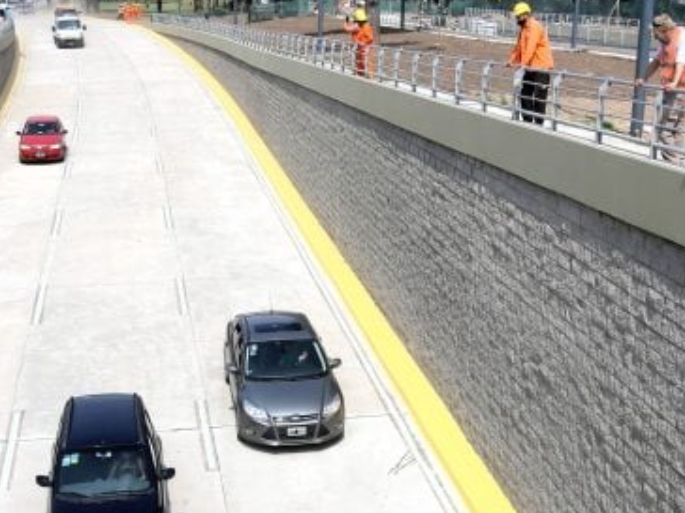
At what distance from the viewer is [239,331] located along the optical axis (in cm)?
1911

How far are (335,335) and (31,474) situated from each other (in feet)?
26.6

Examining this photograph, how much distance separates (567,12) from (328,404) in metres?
62.0

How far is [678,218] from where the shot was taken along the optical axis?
35.4 feet

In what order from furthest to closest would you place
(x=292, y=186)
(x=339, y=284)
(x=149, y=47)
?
(x=149, y=47) → (x=292, y=186) → (x=339, y=284)

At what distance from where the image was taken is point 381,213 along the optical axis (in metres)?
23.1

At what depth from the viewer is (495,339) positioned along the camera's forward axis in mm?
16105

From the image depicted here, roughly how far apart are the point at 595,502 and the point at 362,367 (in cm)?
864

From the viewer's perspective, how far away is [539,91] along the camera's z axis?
17213 mm

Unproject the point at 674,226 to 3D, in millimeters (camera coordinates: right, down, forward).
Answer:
(3305, -288, 10853)

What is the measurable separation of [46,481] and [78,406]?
2077 mm

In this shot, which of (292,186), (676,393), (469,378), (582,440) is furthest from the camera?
(292,186)

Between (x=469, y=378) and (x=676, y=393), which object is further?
(x=469, y=378)

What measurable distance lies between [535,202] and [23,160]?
27406 millimetres

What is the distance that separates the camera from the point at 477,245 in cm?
1696

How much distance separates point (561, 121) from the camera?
46.5ft

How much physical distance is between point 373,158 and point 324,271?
3.95 meters

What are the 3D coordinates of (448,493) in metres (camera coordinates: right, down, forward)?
(1.63, 3.66, 16.18)

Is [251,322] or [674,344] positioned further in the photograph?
[251,322]

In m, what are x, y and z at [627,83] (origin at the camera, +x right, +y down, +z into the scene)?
(3.10, -1.88, 11.93)

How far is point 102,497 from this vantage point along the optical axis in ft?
44.0

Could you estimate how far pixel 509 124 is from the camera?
1538 cm

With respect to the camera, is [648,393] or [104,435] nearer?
[648,393]
